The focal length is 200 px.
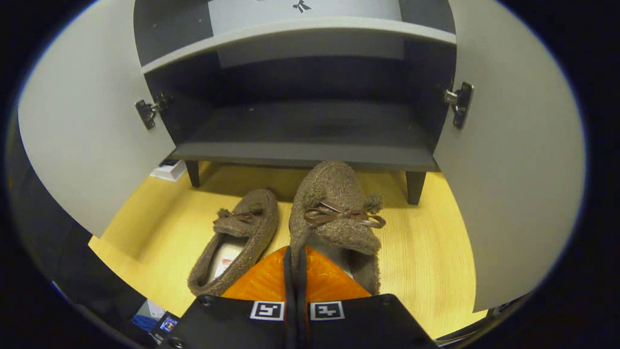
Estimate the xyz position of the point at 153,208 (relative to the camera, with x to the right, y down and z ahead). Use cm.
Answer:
(-35.6, 9.5, 33.1)

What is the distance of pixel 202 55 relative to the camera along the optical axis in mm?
324

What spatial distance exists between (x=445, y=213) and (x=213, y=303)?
0.385 metres

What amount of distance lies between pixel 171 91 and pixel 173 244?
0.334m

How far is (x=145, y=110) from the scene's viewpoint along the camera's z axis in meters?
0.218

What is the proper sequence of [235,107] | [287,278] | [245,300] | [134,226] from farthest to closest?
[235,107]
[134,226]
[287,278]
[245,300]

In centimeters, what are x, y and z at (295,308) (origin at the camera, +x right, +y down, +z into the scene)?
(-0.5, 7.2, 7.1)

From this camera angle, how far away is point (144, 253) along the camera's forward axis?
0.796 ft

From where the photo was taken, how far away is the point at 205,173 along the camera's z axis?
420 millimetres

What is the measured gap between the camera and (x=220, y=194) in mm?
367

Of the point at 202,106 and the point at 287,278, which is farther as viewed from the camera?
the point at 202,106

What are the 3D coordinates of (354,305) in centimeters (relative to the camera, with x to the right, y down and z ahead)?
(2.1, 6.6, 6.6)

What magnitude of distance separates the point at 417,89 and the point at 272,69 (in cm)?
35.6

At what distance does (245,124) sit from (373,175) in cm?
28.3

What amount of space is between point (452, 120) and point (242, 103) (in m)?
0.463

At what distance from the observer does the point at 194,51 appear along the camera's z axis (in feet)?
0.527

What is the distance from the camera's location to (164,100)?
258 mm

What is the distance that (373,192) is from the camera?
13.95 inches

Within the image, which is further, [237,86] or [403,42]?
[237,86]

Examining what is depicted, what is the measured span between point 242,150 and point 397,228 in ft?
0.944

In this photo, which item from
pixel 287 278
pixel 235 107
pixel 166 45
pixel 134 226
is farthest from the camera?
pixel 235 107

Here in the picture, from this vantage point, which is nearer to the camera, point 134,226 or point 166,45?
point 166,45

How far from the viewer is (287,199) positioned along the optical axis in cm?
34.9
